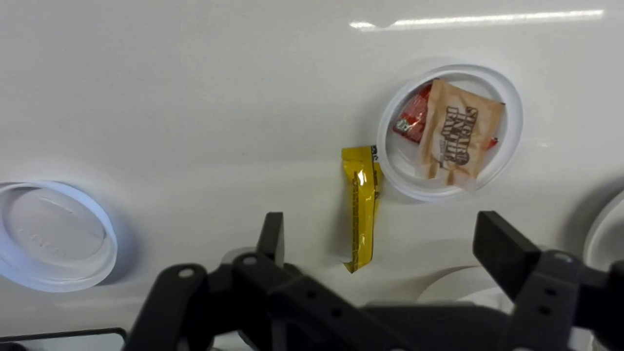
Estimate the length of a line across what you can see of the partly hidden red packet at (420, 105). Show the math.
Real size ≈ 3.6 cm
Endpoints: (405, 137), (431, 83)
Apparent size = √((431 − 405)² + (137 − 83)²) = 60 px
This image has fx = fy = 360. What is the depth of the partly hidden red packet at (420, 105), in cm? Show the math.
Depth = focal length × real size / apparent size = 360 × 3.6 / 60 = 21.6 cm
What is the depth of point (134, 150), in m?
0.24
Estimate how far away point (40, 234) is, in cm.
26.6
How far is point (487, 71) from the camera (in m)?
0.23
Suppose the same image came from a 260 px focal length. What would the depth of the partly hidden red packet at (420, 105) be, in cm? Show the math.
Depth = focal length × real size / apparent size = 260 × 3.6 / 60 = 15.6 cm
